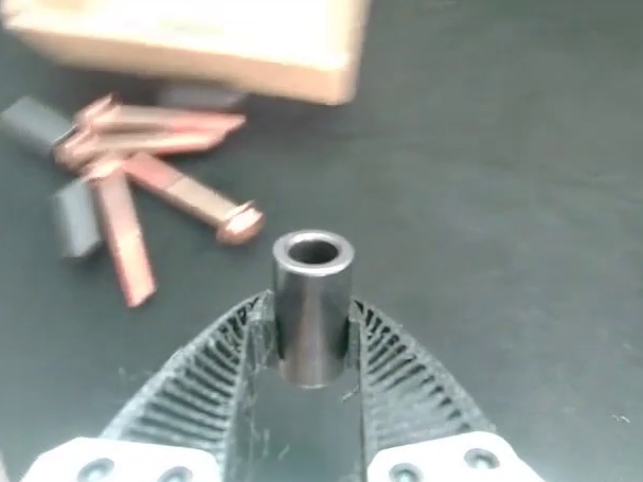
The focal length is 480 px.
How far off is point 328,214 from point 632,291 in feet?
0.504

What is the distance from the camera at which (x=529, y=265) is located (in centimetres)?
23.4

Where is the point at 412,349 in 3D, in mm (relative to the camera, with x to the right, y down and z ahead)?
(20, 24, 106)

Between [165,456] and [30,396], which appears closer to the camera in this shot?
[165,456]

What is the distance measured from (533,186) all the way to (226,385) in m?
0.200

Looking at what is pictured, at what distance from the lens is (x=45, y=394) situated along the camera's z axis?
243 mm

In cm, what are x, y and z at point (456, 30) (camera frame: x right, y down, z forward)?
(7.2, -11.3, 25.5)

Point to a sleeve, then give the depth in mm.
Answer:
[313,293], 108 mm

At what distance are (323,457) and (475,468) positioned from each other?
16.8 cm

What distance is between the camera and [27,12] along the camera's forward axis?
0.740 feet

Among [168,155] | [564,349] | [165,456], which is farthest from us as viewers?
[168,155]

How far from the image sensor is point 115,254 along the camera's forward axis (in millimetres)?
242

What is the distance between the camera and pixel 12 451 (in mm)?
239

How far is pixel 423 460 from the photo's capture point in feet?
0.248

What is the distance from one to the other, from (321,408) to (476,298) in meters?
0.093

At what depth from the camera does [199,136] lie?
0.815ft

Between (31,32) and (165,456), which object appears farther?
(31,32)

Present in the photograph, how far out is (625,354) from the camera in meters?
0.224
